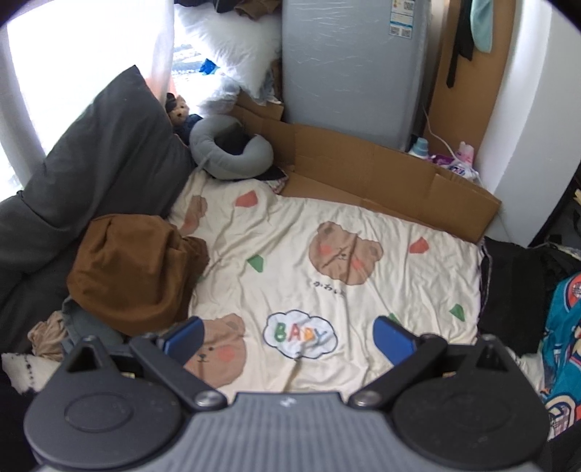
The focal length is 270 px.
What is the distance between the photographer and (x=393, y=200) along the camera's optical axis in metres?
0.881

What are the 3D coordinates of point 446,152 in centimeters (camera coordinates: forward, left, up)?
(80.0, -57.5, 37.3)

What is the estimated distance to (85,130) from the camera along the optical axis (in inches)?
20.26

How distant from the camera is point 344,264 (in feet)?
2.411

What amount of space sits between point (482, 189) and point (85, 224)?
1.164 m

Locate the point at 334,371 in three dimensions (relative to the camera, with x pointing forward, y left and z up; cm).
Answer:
(55.1, -10.3, -25.9)

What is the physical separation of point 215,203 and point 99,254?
414 mm

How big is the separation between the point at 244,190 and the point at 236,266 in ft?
0.867

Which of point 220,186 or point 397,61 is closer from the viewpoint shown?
point 397,61

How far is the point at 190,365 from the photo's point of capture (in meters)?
0.552

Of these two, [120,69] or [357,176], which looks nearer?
[120,69]

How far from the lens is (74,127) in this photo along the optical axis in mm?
495

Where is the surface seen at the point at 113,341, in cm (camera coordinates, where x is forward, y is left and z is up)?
(50.8, 40.9, -20.2)

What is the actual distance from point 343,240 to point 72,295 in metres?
0.747

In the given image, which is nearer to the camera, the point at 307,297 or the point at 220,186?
the point at 307,297

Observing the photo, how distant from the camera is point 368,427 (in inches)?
1.80

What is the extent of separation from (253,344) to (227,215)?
1.337ft

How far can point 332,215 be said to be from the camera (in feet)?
2.798

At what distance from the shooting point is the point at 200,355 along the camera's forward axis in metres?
0.571

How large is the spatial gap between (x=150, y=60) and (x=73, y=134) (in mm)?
363

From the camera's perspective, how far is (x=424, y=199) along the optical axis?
797mm
